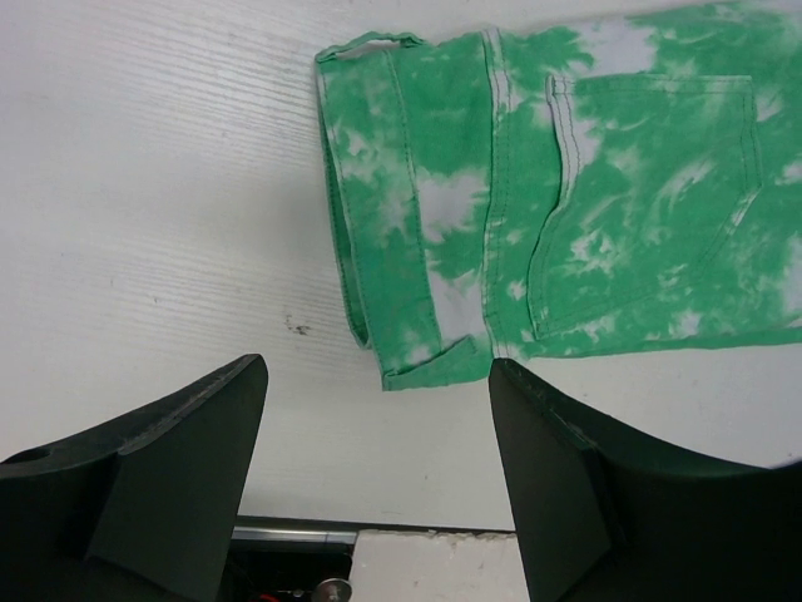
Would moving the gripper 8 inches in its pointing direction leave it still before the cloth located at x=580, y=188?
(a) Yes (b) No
b
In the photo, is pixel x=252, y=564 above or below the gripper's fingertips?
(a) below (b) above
a
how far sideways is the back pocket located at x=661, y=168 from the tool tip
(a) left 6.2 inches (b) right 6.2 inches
b
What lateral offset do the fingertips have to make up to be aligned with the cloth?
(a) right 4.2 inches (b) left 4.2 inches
a
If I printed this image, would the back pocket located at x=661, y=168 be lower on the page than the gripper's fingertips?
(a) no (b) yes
a
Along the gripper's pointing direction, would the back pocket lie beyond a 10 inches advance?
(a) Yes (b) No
b
